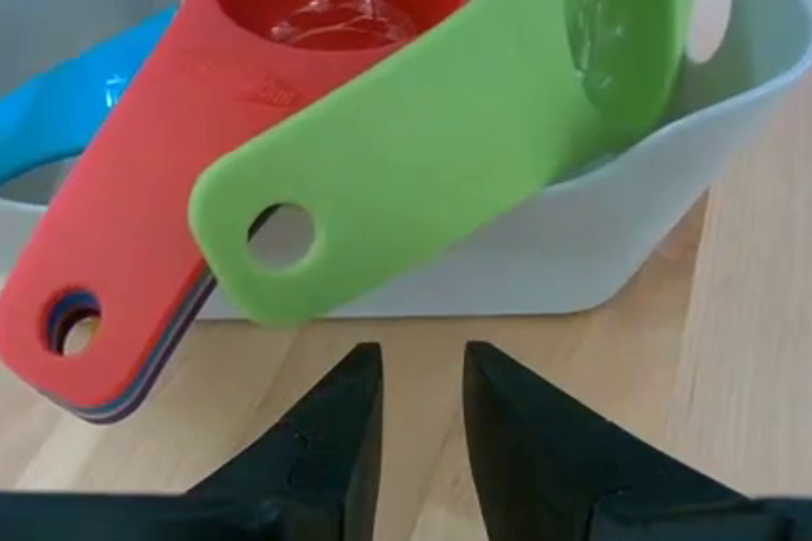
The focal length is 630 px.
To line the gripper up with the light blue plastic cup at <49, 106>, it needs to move 85 mm left.
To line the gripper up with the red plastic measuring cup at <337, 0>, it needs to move 17 mm left.
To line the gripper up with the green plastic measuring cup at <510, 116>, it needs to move 16 mm right.
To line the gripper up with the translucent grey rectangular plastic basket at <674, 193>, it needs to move 51 mm right.
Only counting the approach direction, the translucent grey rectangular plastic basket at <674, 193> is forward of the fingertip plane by 23 mm.
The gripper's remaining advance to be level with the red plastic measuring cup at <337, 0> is 79 mm.
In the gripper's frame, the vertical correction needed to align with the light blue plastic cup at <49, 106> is 39 mm up.
